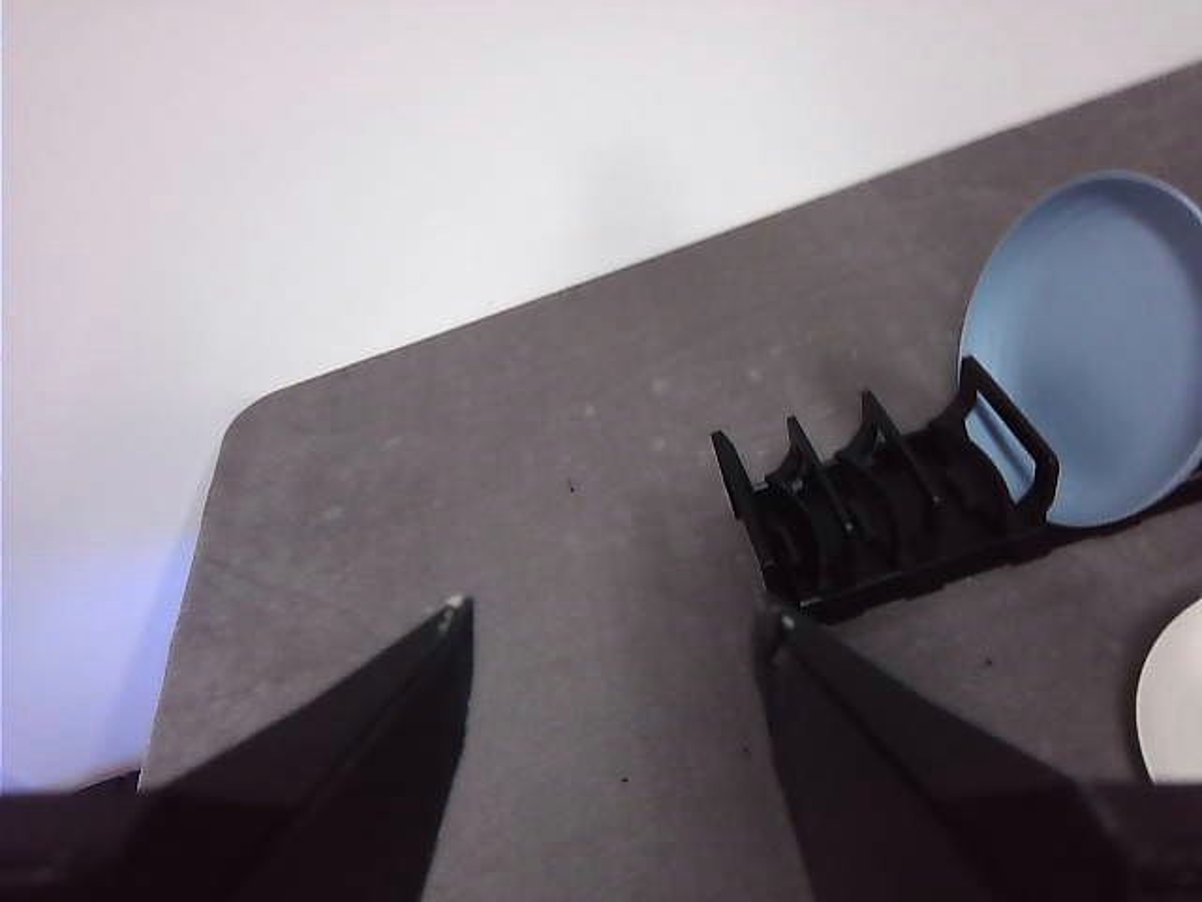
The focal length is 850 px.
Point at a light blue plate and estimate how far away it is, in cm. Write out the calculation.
Position in the image: (1082, 320)
Edge pixels: (1080, 179), (1080, 525)
Size in the image = 525 - 179 = 346 px
Actual size ~ 19.9 cm
Distance = focal length * actual size / size in the image = 850 * 19.9 / 346 = 48.9 cm
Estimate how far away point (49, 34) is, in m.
0.648
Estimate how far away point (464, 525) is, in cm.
67.7
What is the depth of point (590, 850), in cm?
47.3
